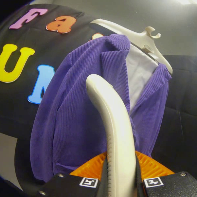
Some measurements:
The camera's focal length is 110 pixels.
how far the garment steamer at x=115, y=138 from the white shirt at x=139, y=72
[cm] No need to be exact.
24 cm.

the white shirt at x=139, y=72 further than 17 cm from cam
Yes.

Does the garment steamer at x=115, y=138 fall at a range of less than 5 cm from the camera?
No.

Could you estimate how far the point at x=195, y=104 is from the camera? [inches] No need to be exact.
20 in.

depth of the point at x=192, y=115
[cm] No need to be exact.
50 cm.

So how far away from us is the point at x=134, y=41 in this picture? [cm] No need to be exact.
27 cm.

